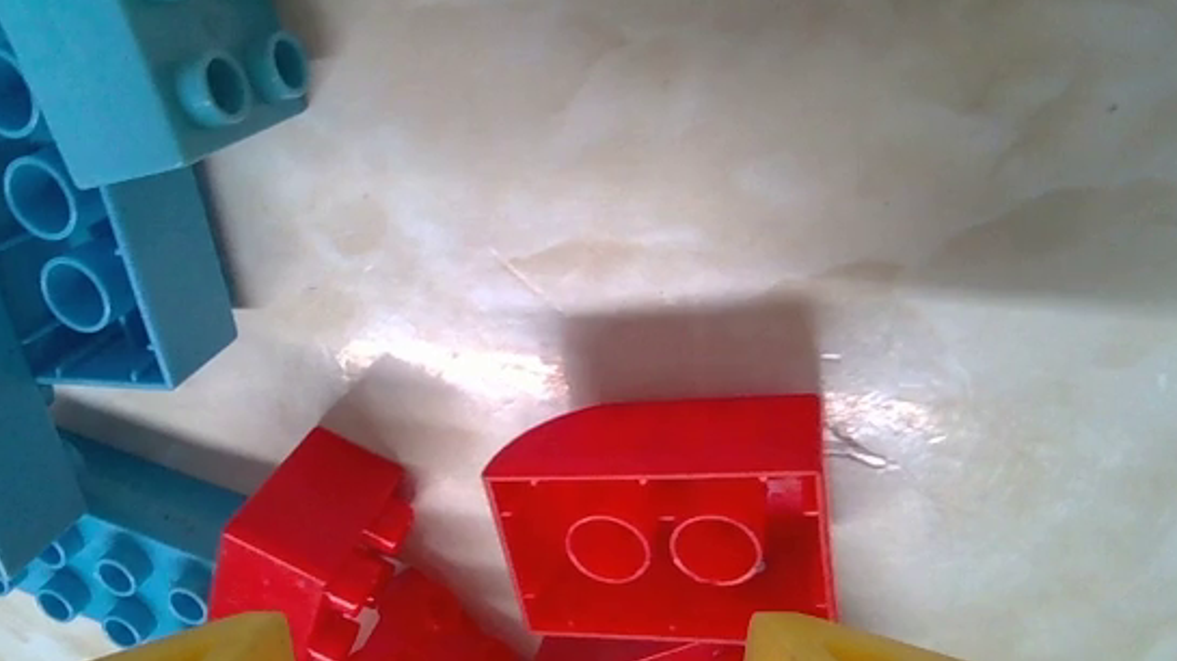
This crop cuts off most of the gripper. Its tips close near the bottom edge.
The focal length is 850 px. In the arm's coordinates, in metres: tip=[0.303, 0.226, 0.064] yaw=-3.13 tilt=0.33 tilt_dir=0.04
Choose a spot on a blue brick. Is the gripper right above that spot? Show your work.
Blue brick: at (156, 52)
Where the gripper would land: (595, 476)
Offset right in the image ~ -0.056 m
Offset up in the image ~ 0.058 m
Image right, in the arm's axes = (cos(yaw), sin(yaw)) = (cos(-3.13), sin(-3.13)) = (-1.000, -0.012)
Image up, in the arm's axes = (-sin(yaw), cos(yaw)) = (0.012, -1.000)
Move = offset right * image right + offset up * image up = -0.056 * (-1.000, -0.012) + 0.058 * (0.012, -1.000) = (0.057, -0.057) m
Goal = tip + move = (0.303, 0.226) + (0.057, -0.057) = (0.360, 0.169) m
Length of the move = sqrt(0.057**2 + (-0.057)**2) = 0.081 m
Lined up (within 0.02 m)? 0.081 >= 0.02, so no
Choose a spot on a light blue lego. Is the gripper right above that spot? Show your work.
Light blue lego: at (109, 275)
Where the gripper would land: (595, 476)
Offset right in the image ~ -0.078 m
Offset up in the image ~ 0.023 m
Image right, in the arm's axes = (cos(yaw), sin(yaw)) = (cos(-3.13), sin(-3.13)) = (-1.000, -0.012)
Image up, in the arm's axes = (-sin(yaw), cos(yaw)) = (0.012, -1.000)
Move = offset right * image right + offset up * image up = -0.078 * (-1.000, -0.012) + 0.023 * (0.012, -1.000) = (0.078, -0.022) m
Goal = tip + move = (0.303, 0.226) + (0.078, -0.022) = (0.381, 0.204) m
Length of the move = sqrt(0.078**2 + (-0.022)**2) = 0.081 m
Lined up (within 0.02 m)? 0.081 >= 0.02, so no
